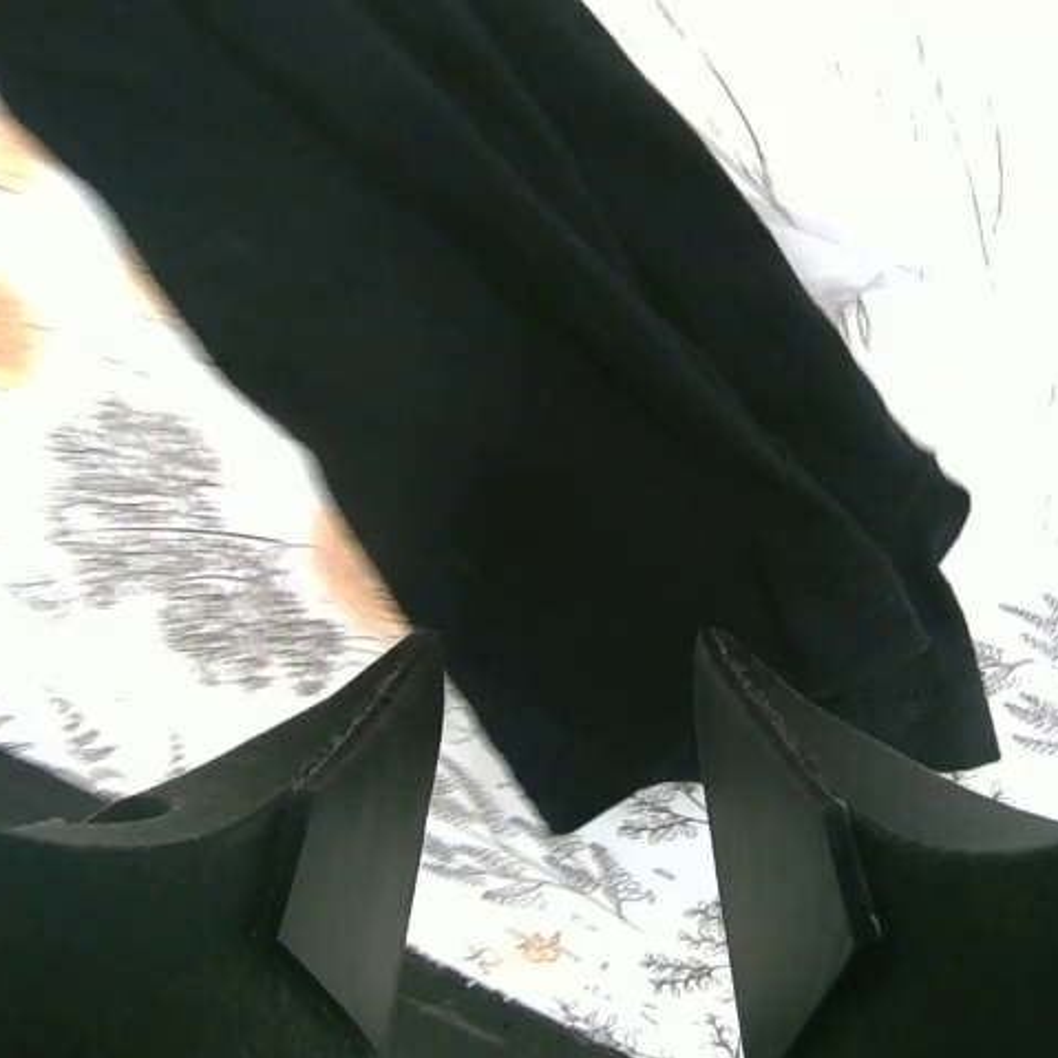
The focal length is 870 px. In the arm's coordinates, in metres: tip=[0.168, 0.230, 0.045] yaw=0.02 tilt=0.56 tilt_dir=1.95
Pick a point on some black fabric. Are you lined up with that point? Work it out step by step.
Black fabric: at (429, 221)
Spot straight below the gripper: (599, 586)
Error right in the image ≈ -0.031 m
Error up in the image ≈ 0.069 m
Image right, in the arm's axes = (cos(yaw), sin(yaw)) = (cos(0.02), sin(0.02)) = (1.000, 0.020)
Image up, in the arm's axes = (-sin(yaw), cos(yaw)) = (-0.020, 1.000)
Move = error right × image right + error up × image up = -0.031 × (1.000, 0.020) + 0.069 × (-0.020, 1.000) = (-0.032, 0.068) m
Target = tip + move = (0.168, 0.230) + (-0.032, 0.068) = (0.136, 0.298) m
Length of the move = √((-0.032)² + 0.068²) = 0.075 m
Lined up (within 0.02 m)? 0.075 ≥ 0.02, so no
